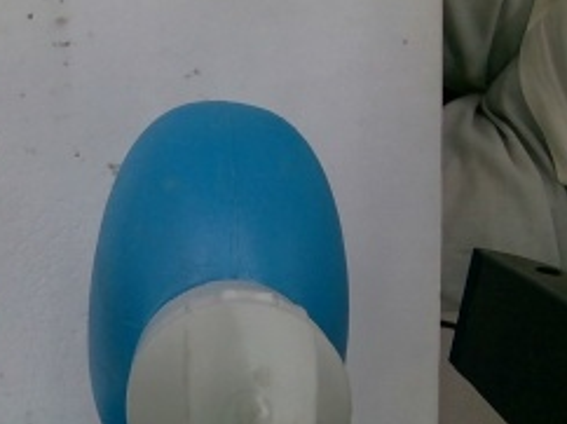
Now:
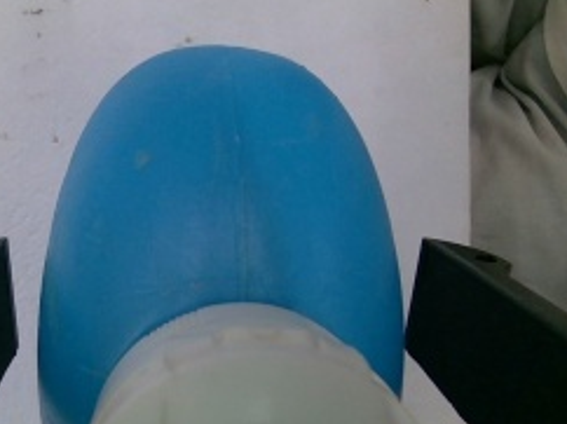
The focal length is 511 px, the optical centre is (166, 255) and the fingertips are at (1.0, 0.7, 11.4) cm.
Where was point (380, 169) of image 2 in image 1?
[345, 192]
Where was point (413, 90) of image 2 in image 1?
[391, 120]
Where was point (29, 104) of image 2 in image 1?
[55, 123]
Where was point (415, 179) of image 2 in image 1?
[392, 198]
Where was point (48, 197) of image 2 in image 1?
[69, 206]
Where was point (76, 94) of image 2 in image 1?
[97, 117]
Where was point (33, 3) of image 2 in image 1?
[62, 36]
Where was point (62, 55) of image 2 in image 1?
[85, 81]
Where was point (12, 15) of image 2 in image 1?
[43, 46]
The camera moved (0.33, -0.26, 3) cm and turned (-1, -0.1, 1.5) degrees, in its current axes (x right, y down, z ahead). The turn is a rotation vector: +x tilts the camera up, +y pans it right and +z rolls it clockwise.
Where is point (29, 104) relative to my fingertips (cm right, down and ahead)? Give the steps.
Same point in image 1: (55, 123)
Lens distortion: small
With the camera's turn undone = (55, 123) rotated by (1, 0.1, -1.5) degrees = (52, 116)
Parallax in x = 52 - 29 = 23 px
Pixels from centre = 52 - 166 = -114 px
Depth = (focal length · move right - pixels from centre · move ahead) / parallax = (511 · 0.33 - (-114) · 3) / 23 = (168.63 - (-342)) / 23 = 510.63 / 23 = 22.2 cm
Right of the camera = (x - centre x) · depth / focal length = (29 - 166) · 22.2 / 511 = -6.0 cm
Down from the camera = (y - centre y) · depth / focal length = (104 - 255) · 22.2 / 511 = -6.6 cm
Offset = (right, down, depth) - fingertips = (-6.0, -6.6, 22.2) - (1.0, 0.7, 11.4) = (-7.0, -7.3, 10.8) cm
If I closed now, would that point be between the fingertips? no
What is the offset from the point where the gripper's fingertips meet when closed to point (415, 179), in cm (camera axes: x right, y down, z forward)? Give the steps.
Same point in image 1: (392, 198)
Lens distortion: small
With the camera's turn undone = (392, 198) rotated by (1, 0.1, -1.5) degrees = (392, 183)
Parallax in x = 392 - 415 = -23 px
Pixels from centre = 392 - 166 = 226 px
Depth = (focal length · move right - pixels from centre · move ahead) / parallax = (511 · 0.33 - 226 · 3) / (-23) = (168.63 - 678) / (-23) = -509.37 / (-23) = 22.1 cm
Right of the camera = (x - centre x) · depth / focal length = (415 - 166) · 22.1 / 511 = 10.8 cm
Down from the camera = (y - centre y) · depth / focal length = (179 - 255) · 22.1 / 511 = -3.3 cm
Offset = (right, down, depth) - fingertips = (10.8, -3.3, 22.1) - (1.0, 0.7, 11.4) = (9.8, -4.0, 10.7) cm
If I closed now, would that point be between the fingertips? no
